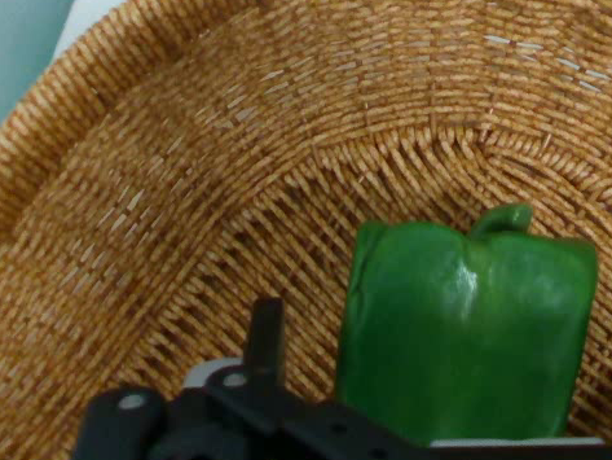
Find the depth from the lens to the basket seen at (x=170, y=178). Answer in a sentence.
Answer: It's 246 mm away.
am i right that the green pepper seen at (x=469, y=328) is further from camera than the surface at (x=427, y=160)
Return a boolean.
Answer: False
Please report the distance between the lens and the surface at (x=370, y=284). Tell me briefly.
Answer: Roughly 190 mm from the viewpoint.
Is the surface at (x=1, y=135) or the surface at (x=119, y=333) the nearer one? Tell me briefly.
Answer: Looks like the surface at (x=1, y=135).
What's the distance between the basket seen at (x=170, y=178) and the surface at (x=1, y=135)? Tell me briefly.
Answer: roughly 57 mm
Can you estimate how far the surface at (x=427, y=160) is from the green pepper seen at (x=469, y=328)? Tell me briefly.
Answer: Around 84 mm, point to point.
